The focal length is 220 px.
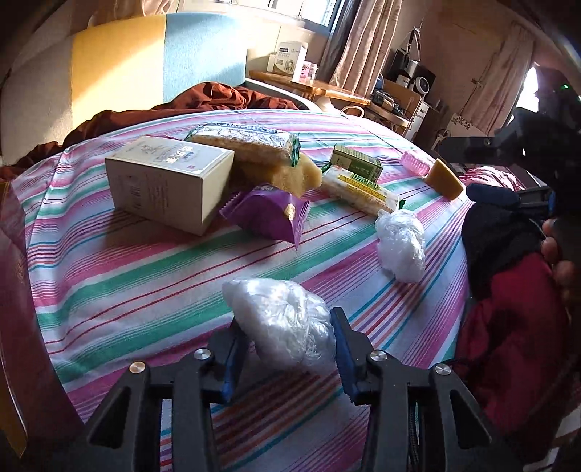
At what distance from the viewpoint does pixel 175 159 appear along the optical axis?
5.10 inches

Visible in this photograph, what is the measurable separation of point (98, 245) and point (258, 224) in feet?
0.422

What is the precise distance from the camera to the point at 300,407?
9.5 cm

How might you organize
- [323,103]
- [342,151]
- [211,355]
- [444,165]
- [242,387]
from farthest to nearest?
[323,103], [444,165], [342,151], [242,387], [211,355]

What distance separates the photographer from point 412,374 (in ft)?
0.213

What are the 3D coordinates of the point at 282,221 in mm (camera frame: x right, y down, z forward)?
(-5, -23, 154)

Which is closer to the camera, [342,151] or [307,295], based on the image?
[307,295]

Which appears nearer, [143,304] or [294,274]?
[143,304]

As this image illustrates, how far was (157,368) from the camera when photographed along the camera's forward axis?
0.066 metres

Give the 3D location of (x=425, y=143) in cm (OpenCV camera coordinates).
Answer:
(160.8, -131.1, 203.7)

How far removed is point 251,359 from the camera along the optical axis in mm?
108

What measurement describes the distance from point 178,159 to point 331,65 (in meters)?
1.717

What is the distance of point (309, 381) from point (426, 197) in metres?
0.344

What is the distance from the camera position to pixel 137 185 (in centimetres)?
13.2

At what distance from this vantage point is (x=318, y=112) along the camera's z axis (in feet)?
1.658

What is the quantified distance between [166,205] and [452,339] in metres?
0.250
